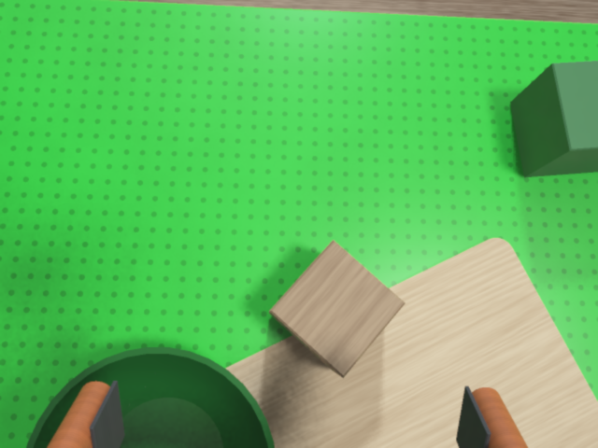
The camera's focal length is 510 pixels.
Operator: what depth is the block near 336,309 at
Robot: 236 millimeters
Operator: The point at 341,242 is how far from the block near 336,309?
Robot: 62 millimeters
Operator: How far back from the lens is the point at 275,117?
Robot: 303 millimeters
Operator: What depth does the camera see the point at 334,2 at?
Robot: 1285 millimeters
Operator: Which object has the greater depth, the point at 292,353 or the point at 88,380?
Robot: The point at 292,353
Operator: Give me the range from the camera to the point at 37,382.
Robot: 266 millimeters
